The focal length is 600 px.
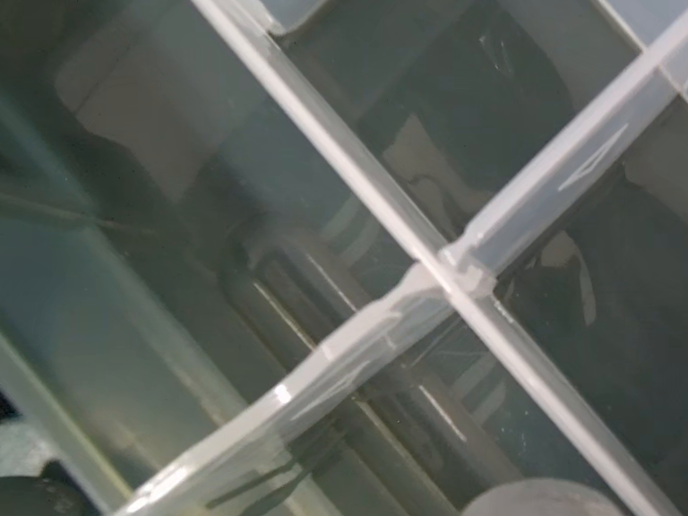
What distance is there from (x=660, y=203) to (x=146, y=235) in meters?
0.124

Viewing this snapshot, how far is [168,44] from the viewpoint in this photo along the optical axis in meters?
0.170

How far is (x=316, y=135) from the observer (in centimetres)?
9.5

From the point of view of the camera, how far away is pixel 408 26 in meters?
0.152

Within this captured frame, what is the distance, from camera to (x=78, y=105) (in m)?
0.177

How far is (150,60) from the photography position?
0.561ft

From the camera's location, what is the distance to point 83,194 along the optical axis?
17.4 centimetres

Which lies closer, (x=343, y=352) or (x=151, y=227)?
(x=343, y=352)

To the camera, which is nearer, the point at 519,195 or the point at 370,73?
the point at 519,195

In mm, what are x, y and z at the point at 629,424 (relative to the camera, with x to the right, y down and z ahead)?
(64, 36, 124)

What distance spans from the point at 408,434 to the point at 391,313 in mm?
60

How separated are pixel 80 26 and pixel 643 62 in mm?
143

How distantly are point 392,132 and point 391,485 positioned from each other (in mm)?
79

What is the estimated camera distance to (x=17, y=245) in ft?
0.482

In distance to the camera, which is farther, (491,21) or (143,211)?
(143,211)

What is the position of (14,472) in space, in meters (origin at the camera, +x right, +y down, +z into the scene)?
(-0.077, 0.051, 0.178)

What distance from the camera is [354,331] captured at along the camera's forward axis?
9.1 cm
